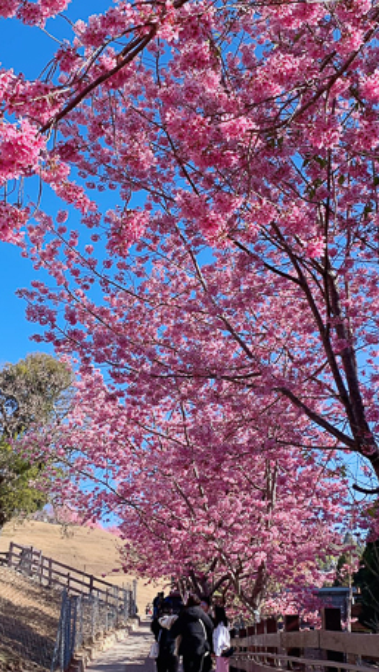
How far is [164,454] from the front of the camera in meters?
16.7

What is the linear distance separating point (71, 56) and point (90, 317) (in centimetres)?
787

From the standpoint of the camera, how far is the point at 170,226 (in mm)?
10100

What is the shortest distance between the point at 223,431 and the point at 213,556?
6045 millimetres

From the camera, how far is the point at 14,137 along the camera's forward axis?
3.93 metres

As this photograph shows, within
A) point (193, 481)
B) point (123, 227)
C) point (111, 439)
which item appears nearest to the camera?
point (123, 227)

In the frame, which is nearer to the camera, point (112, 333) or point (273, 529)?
point (112, 333)

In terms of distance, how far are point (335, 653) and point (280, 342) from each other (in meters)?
5.74

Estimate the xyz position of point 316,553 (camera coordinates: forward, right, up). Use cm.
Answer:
(1660, 274, -469)

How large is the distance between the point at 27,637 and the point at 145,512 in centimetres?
407

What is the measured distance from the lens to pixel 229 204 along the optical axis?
6.14 m

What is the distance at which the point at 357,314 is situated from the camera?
965cm

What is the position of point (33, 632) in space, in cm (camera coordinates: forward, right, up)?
(1858, -379, -721)

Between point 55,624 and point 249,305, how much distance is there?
50.2ft

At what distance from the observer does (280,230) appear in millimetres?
8542

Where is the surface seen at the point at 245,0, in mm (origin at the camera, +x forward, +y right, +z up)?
(6781, 492, 2947)

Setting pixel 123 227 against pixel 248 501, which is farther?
pixel 248 501

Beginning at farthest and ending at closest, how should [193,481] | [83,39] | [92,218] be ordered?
[193,481]
[92,218]
[83,39]

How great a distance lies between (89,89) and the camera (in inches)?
159

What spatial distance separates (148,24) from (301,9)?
1.60 meters

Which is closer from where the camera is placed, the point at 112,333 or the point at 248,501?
the point at 112,333

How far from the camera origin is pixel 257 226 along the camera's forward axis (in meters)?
7.09

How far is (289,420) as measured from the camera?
1176 cm
